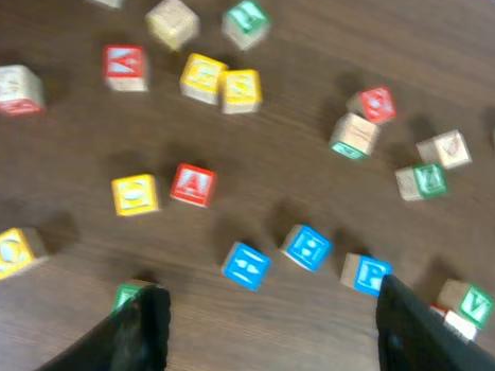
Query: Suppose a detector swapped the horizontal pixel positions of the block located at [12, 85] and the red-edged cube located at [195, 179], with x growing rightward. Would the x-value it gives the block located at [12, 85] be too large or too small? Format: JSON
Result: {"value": "too large"}
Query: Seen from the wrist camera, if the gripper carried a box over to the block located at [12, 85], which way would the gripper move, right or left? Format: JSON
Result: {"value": "left"}
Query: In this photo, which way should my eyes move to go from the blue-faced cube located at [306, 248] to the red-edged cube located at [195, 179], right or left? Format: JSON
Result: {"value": "left"}
